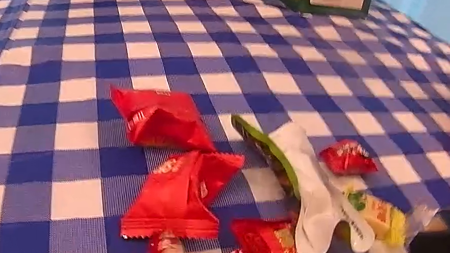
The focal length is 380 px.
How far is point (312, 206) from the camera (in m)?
0.185
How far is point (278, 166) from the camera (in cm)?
21.7
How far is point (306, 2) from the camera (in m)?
0.446
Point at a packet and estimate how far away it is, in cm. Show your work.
Position in the image: (164, 119)
Opposite edges: (161, 146), (165, 90)
Size in pixels = √((165 − 161)² + (146 − 90)²) = 56 px
Actual size ≈ 3.5 cm
Distance from the camera = focal length × actual size ÷ size in pixels = 380 × 3.5 ÷ 56 = 23.8 cm
